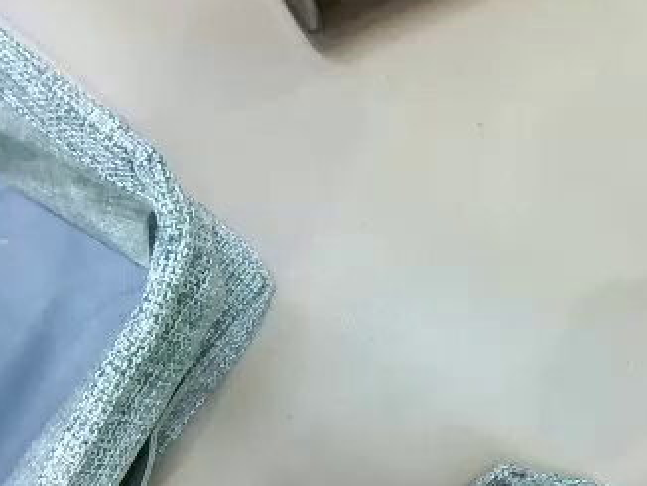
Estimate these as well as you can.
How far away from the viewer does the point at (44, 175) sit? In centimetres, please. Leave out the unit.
25
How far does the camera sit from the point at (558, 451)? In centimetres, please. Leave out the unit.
26
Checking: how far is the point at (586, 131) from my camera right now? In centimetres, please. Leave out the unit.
29
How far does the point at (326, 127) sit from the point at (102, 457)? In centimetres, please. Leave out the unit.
16
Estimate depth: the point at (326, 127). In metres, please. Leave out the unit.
0.29
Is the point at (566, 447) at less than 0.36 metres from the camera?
Yes
